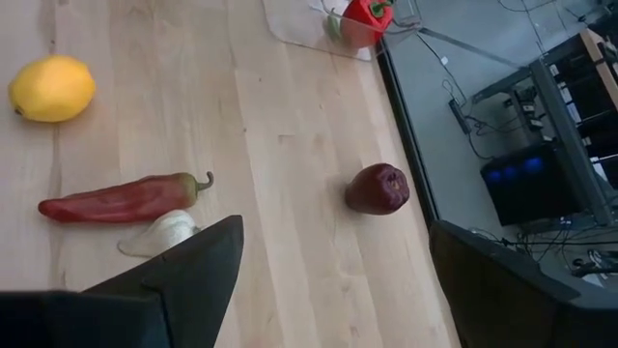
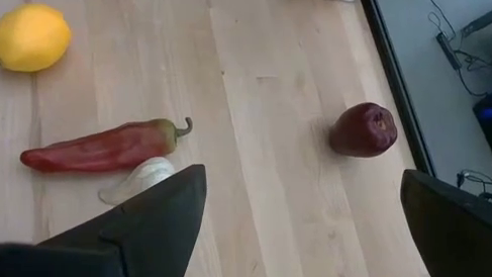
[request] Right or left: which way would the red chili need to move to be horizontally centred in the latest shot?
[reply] right
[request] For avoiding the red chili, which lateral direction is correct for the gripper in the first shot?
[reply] right
